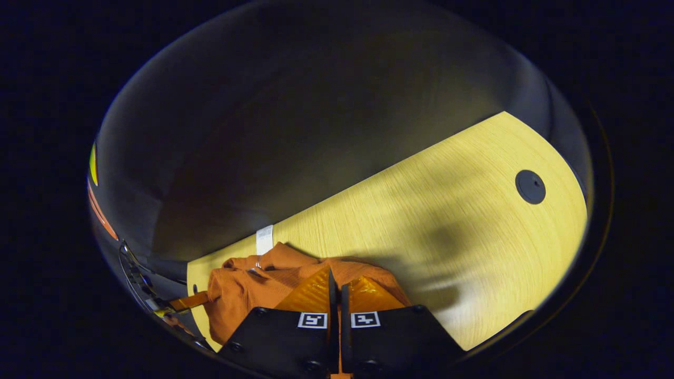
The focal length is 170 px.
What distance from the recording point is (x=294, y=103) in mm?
114

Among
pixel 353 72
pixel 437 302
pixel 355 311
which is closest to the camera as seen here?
pixel 355 311

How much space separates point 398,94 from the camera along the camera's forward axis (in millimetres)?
135

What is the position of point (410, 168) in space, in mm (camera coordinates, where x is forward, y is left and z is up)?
(245, -114, 45)

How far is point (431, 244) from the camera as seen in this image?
0.555 ft

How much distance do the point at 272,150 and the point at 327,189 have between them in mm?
127

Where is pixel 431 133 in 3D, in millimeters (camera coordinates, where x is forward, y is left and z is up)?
(215, -144, 104)

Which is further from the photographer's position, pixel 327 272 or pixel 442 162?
pixel 442 162

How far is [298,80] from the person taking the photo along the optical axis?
96 millimetres

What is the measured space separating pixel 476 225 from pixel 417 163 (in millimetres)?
142

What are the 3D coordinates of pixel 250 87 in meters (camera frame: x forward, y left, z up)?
(0.085, 0.063, 0.087)

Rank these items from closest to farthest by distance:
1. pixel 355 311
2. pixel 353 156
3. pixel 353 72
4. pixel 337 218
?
pixel 355 311, pixel 353 72, pixel 353 156, pixel 337 218

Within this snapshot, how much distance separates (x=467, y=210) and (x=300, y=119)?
222 mm

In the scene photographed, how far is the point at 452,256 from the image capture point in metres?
0.147

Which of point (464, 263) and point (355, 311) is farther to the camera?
point (464, 263)

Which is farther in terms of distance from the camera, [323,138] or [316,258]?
[316,258]

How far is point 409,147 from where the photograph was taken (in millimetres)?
230

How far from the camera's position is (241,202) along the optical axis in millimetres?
210

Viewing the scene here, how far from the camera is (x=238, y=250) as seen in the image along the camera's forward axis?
1.067 ft

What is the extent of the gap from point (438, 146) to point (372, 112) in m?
0.165

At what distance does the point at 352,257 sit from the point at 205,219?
0.771 ft

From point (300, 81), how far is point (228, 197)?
7.02 inches

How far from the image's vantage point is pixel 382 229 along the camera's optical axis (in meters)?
0.213
